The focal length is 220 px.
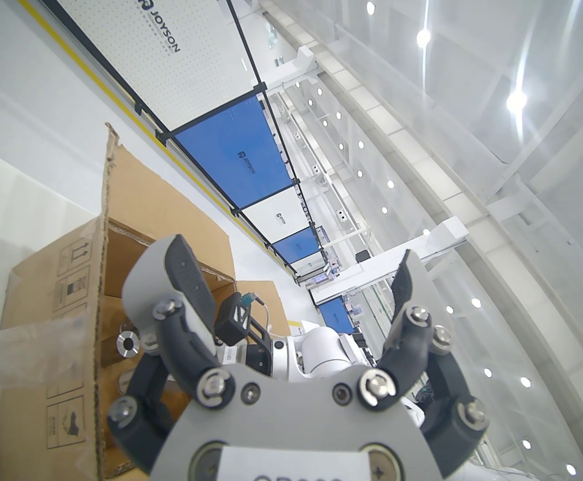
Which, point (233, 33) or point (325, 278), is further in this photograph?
point (325, 278)

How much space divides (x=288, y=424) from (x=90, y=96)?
7.334 feet

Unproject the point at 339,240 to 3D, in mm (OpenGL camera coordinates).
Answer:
(1361, 0, -7033)

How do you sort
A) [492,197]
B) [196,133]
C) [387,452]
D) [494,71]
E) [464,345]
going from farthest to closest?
[464,345] > [492,197] > [494,71] > [196,133] > [387,452]

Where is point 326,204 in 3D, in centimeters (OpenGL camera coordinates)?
(102.4, 123.0, -745.6)

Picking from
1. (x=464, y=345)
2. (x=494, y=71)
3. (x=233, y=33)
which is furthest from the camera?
(x=464, y=345)

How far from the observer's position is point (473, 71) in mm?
3523

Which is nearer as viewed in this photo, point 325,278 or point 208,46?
point 208,46

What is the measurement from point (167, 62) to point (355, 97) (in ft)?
18.227

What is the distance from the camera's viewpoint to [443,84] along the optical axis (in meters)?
4.144

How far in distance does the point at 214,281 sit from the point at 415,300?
42.9cm

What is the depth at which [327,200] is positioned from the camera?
7496mm

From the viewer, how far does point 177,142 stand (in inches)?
90.90

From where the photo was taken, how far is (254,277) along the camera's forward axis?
3.177m

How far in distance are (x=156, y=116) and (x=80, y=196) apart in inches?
53.95

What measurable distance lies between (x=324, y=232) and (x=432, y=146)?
3.679 m

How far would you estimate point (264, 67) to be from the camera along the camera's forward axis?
6444mm

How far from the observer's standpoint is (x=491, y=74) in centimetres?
328.7

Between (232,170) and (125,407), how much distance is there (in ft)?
10.027

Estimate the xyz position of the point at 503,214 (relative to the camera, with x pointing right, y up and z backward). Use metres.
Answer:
(4.039, 0.508, -4.051)

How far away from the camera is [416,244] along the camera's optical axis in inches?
195.18

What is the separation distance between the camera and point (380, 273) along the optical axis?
588.5cm
